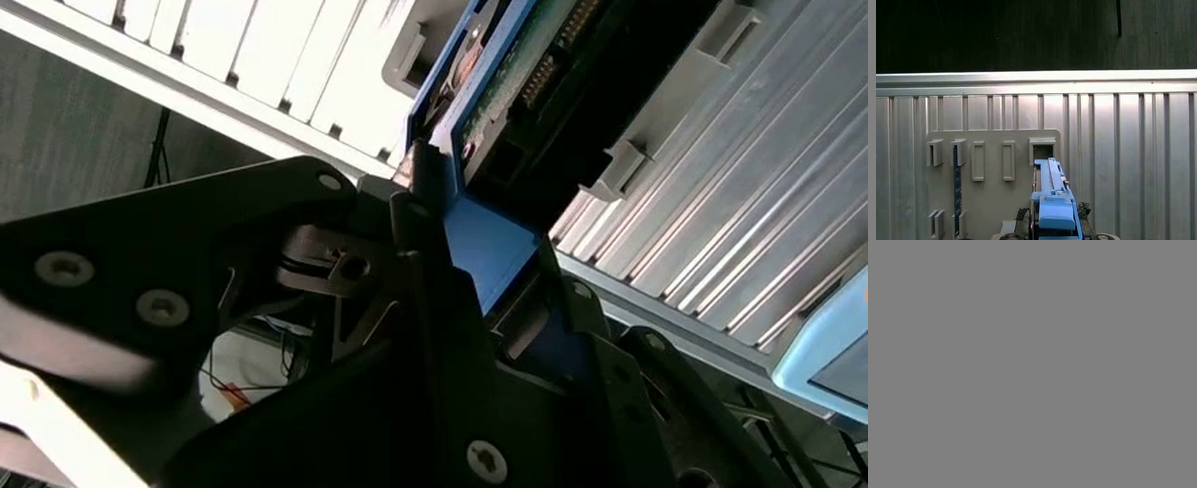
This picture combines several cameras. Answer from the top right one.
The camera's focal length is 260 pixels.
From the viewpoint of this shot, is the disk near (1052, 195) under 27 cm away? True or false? True.
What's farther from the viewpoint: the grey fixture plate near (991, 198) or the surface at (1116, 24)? The surface at (1116, 24) is the farther one.
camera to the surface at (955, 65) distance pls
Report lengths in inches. It's roughly 47.1 in from the lens.
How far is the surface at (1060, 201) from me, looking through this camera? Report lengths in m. It's 0.138 m away.
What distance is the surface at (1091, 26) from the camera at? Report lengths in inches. 46.4 in, roughly.
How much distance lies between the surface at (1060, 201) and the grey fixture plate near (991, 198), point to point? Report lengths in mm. About 282 mm apart.
